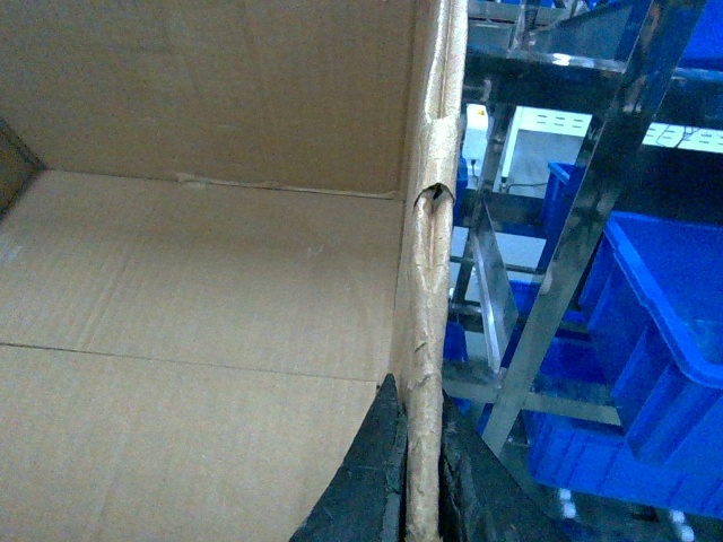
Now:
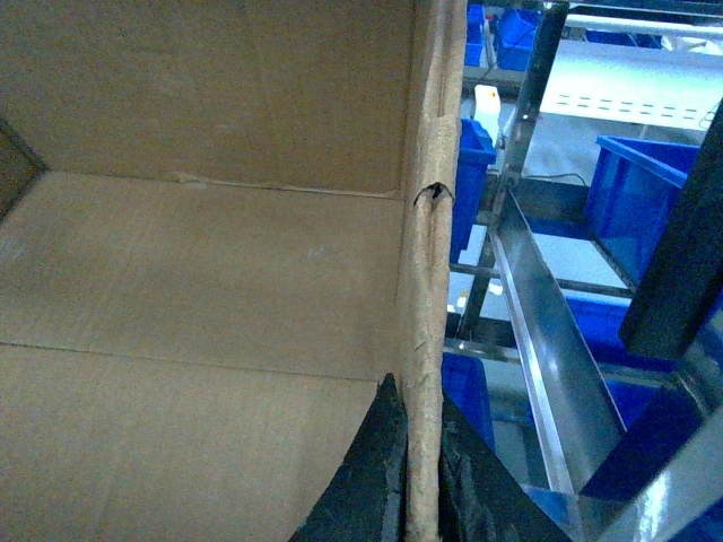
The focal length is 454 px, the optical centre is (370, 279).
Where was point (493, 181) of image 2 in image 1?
[473, 191]
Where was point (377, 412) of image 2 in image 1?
on the gripper
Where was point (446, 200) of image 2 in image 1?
on the gripper
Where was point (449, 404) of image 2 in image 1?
on the gripper
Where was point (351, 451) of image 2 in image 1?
on the gripper
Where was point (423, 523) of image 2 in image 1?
on the gripper
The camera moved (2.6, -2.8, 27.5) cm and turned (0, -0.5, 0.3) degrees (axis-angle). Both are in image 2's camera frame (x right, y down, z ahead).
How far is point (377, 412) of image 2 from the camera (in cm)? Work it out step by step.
Match in image 1: it moves with the camera, so can't triangulate
Estimated depth ≈ 8.0 cm
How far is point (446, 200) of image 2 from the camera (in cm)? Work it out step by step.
Match in image 1: it moves with the camera, so can't triangulate
Estimated depth ≈ 9.2 cm
